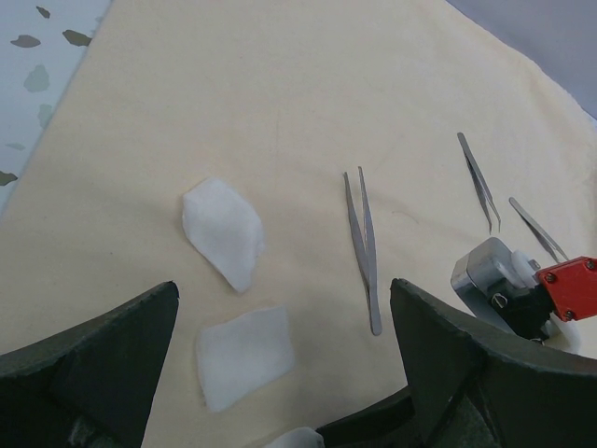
Horizontal alignment with the tweezers at (x=364, y=247) requires moving which way, left or right?
right
How far does the hand need to go straight ahead to be even with the tweezers at (x=364, y=247)? Give it in centimeters. Leave out the unit.
10.6
